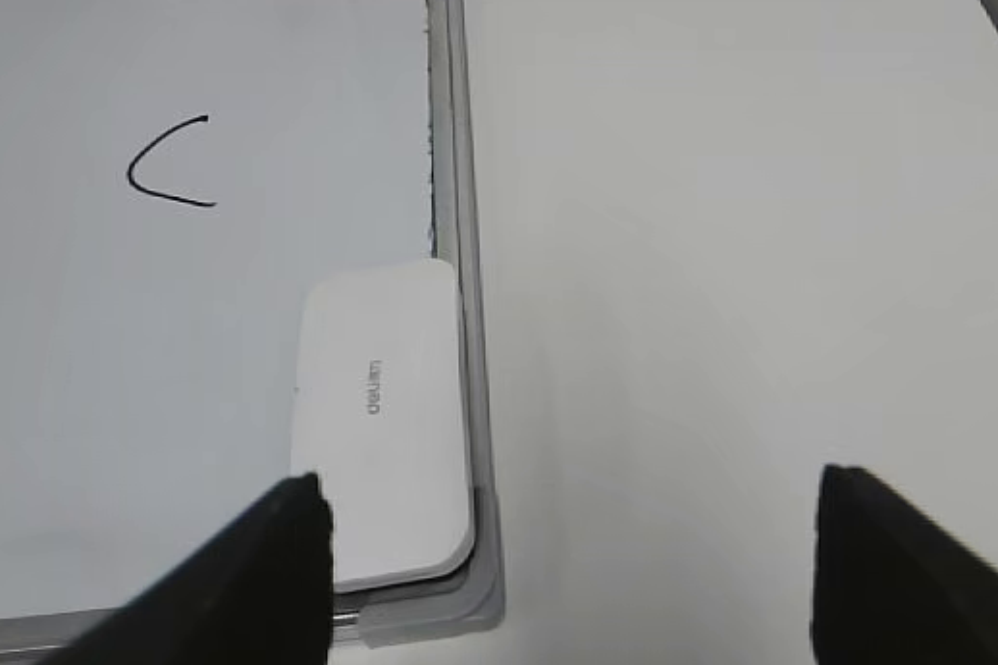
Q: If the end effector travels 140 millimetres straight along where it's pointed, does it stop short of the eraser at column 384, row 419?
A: Yes.
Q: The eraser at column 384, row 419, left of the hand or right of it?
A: left
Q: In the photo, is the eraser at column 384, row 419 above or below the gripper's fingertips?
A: Above.
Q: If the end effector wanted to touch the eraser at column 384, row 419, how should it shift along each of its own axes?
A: 62 millimetres left, 91 millimetres down and 194 millimetres forward.
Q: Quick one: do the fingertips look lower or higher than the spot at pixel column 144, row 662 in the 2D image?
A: Higher.
